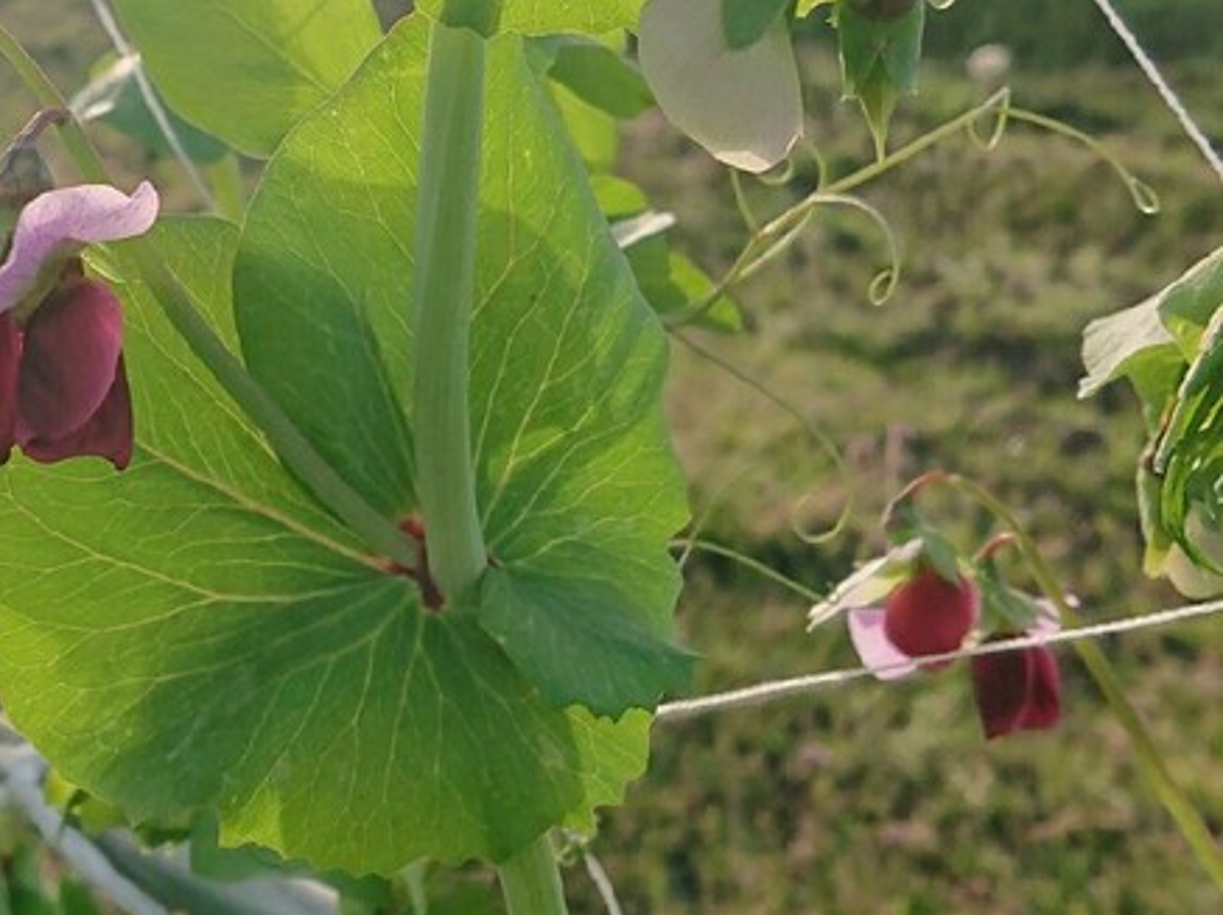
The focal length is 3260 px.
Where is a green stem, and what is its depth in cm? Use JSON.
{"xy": [449, 309], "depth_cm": 37.8}
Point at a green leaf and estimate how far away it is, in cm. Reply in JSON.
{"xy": [236, 628], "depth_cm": 42.9}
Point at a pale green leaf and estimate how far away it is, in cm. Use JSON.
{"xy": [233, 18], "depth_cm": 50.7}
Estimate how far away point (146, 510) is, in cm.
42.3
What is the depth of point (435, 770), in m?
0.421
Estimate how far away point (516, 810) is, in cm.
41.5
